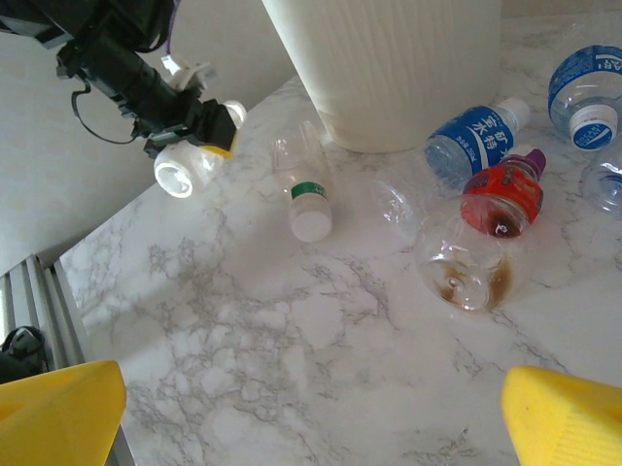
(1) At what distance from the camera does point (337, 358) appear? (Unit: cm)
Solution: 28.8 cm from the camera.
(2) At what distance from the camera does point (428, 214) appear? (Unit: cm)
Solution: 34.9 cm from the camera.
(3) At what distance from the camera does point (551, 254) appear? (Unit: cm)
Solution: 27.8 cm from the camera.
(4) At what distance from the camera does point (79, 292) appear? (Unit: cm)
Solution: 49.6 cm from the camera.
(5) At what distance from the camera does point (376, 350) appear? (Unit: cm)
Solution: 28.0 cm from the camera.
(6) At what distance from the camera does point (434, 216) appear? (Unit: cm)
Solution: 31.3 cm from the camera.
